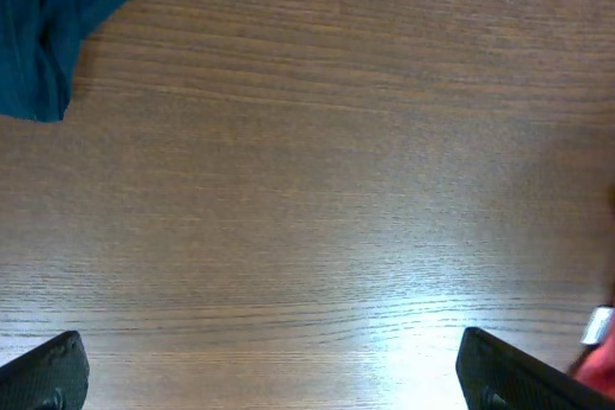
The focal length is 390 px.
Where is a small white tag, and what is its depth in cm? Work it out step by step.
Pixel: (596, 331)
Opposite edges: (591, 344), (606, 306)
Size in pixels = √((606 − 591)² + (344 − 306)²) = 41 px
Physical size ≈ 3.4 cm
Depth = focal length × physical size ÷ size in pixels = 390 × 3.4 ÷ 41 = 32.3 cm
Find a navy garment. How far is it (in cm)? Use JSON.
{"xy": [15, 37], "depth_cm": 17.2}
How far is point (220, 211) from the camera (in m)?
0.248
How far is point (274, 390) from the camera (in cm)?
29.8
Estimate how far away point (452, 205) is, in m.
0.262
